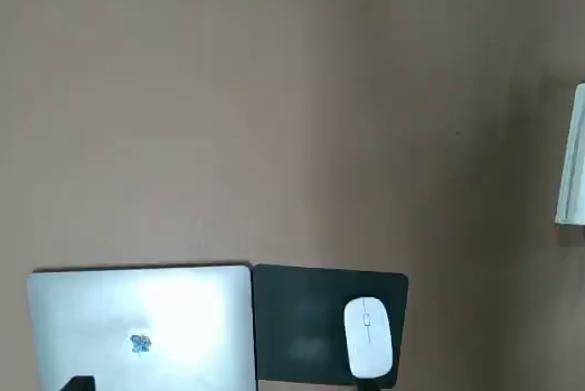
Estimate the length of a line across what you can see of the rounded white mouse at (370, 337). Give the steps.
Actual span ≈ 5.8 cm
Endpoints: (346, 340), (390, 335)
Span in the image = √((390 - 346)² + (340 - 335)²) = 44 px
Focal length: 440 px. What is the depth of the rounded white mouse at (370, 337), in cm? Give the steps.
Depth = focal length · actual span / span in the image = 440 · 5.8 / 44 = 58.0 cm
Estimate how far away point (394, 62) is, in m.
0.537
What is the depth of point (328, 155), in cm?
55.8
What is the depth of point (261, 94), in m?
0.549
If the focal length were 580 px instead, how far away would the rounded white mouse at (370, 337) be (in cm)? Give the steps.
Depth = focal length · actual span / span in the image = 580 · 5.8 / 44 = 76.5 cm
